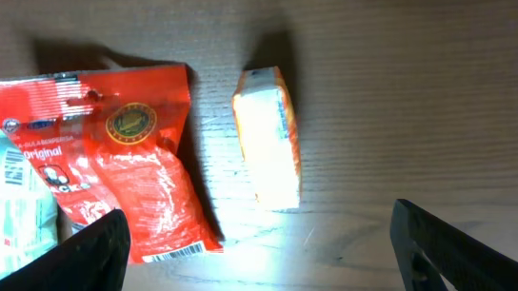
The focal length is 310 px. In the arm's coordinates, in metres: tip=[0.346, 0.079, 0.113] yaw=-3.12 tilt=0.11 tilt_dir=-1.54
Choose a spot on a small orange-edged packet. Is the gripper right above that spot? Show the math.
Small orange-edged packet: at (265, 116)
Going straight down, the gripper lands at: (253, 142)
Offset right in the image ≈ 0.006 m
Offset up in the image ≈ 0.015 m
Image right, in the arm's axes = (cos(yaw), sin(yaw)) = (cos(-3.12), sin(-3.12)) = (-1.000, -0.022)
Image up, in the arm's axes = (-sin(yaw), cos(yaw)) = (0.022, -1.000)
Move = offset right × image right + offset up × image up = 0.006 × (-1.000, -0.022) + 0.015 × (0.022, -1.000) = (-0.006, -0.015) m
Target = tip + move = (0.346, 0.079) + (-0.006, -0.015) = (0.340, 0.064) m
Length of the move = √((-0.006)² + (-0.015)²) = 0.016 m
Lined up (within 0.02 m)? 0.016 < 0.02, so yes
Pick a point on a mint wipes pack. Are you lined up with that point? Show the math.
Mint wipes pack: at (2, 200)
Going straight down, the gripper lands at: (253, 142)
Offset right in the image ≈ -0.172 m
Offset up in the image ≈ -0.057 m
Image right, in the arm's axes = (cos(yaw), sin(yaw)) = (cos(-3.12), sin(-3.12)) = (-1.000, -0.022)
Image up, in the arm's axes = (-sin(yaw), cos(yaw)) = (0.022, -1.000)
Move = offset right × image right + offset up × image up = -0.172 × (-1.000, -0.022) + (-0.057) × (0.022, -1.000) = (0.171, 0.061) m
Target = tip + move = (0.346, 0.079) + (0.171, 0.061) = (0.517, 0.140) m
Length of the move = √(0.171² + 0.061²) = 0.182 m
Lined up (within 0.02 m)? 0.182 ≥ 0.02, so no
